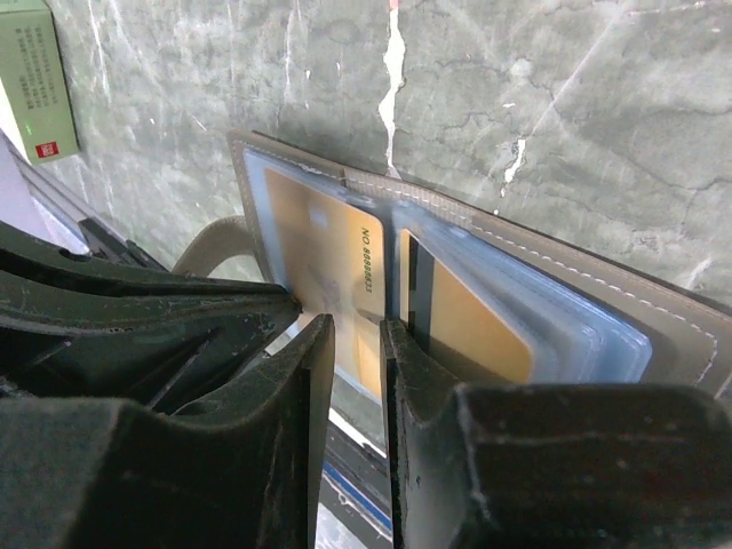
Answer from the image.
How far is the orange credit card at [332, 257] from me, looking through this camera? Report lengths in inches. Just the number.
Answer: 5.9
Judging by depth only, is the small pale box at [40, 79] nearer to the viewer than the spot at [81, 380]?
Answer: no
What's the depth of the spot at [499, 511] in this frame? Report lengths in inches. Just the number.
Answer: 1.1
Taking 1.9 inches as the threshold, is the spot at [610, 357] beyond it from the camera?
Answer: yes
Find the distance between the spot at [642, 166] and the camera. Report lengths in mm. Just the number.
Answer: 83
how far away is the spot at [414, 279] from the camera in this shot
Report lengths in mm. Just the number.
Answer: 128
